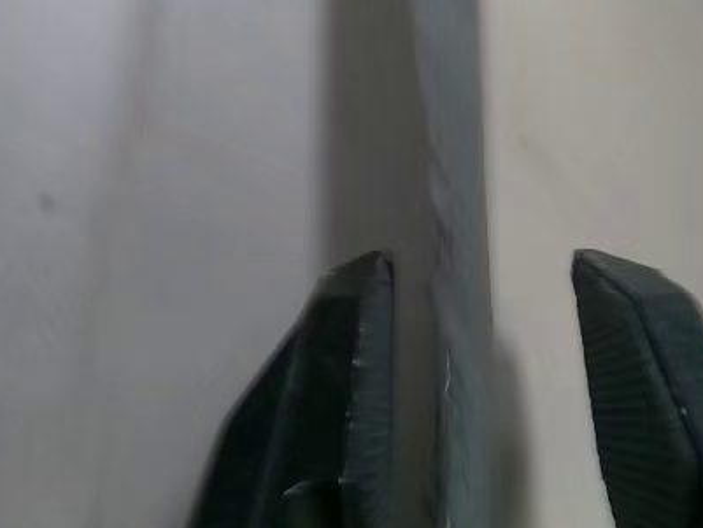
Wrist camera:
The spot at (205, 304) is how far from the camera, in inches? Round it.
Approximately 5 inches.

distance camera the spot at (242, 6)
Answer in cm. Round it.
The depth is 15 centimeters.

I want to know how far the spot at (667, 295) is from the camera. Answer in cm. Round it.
Looks like 7 centimeters.

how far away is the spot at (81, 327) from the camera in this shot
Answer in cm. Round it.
Roughly 12 centimeters.

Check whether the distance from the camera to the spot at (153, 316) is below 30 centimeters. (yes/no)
Yes

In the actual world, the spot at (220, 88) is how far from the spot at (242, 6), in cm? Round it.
Roughly 2 centimeters.

